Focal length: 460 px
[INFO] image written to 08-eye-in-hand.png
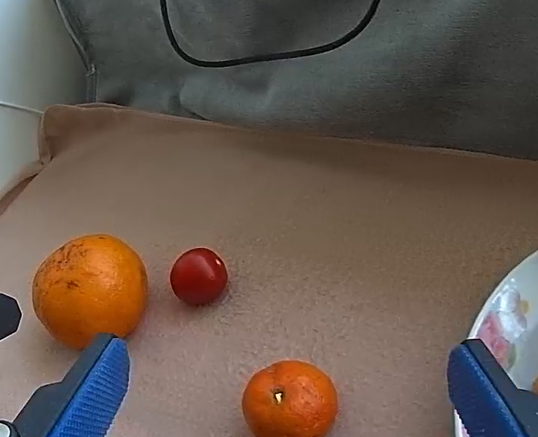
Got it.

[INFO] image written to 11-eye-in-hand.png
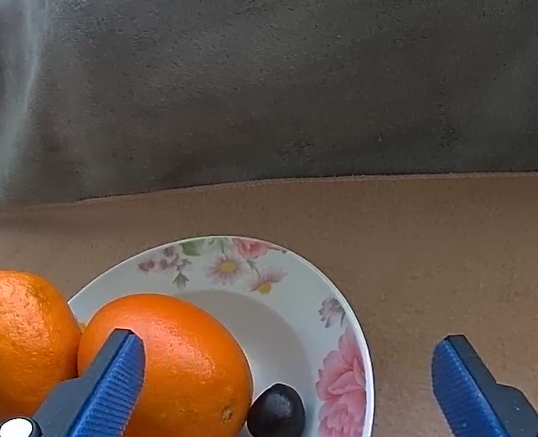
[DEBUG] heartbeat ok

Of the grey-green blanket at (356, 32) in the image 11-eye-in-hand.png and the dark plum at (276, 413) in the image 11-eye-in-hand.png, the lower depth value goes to the dark plum.
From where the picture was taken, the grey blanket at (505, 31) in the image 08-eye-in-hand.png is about 191 mm away.
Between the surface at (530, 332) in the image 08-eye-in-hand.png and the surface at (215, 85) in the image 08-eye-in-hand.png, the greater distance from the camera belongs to the surface at (215, 85) in the image 08-eye-in-hand.png.
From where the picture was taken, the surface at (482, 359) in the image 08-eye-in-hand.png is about 95 mm away.
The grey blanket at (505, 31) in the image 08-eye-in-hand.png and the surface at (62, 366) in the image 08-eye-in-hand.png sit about 310 mm from each other.
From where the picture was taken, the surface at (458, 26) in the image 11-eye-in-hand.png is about 174 mm away.
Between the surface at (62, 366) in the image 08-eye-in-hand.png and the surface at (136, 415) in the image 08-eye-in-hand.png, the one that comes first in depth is the surface at (136, 415) in the image 08-eye-in-hand.png.
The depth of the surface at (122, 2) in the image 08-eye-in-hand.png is 344 mm.
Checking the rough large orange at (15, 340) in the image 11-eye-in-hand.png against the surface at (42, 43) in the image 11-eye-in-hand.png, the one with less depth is the rough large orange at (15, 340) in the image 11-eye-in-hand.png.
